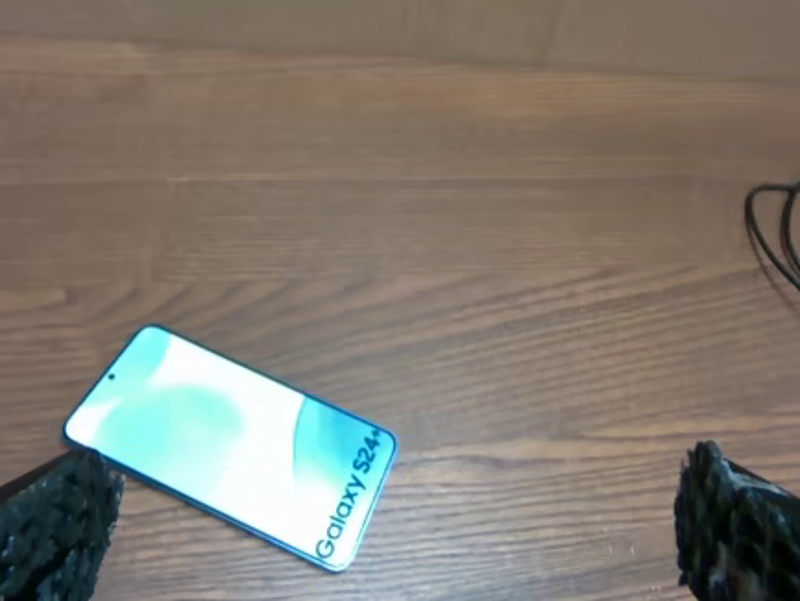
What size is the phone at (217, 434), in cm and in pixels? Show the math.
True span ~ 15.6 cm
Edges: (98, 379), (373, 507)
Span in the image = sqrt((373 - 98)**2 + (507 - 379)**2) = 303 px
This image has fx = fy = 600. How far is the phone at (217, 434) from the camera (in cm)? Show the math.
Depth = focal length * true span / span in the image = 600 * 15.6 / 303 = 30.9 cm
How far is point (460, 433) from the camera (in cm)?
34.2
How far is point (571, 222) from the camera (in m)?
0.468
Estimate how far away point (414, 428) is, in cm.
33.9
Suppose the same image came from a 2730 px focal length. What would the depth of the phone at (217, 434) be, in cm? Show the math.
Depth = focal length * true span / span in the image = 2730 * 15.6 / 303 = 140.6 cm
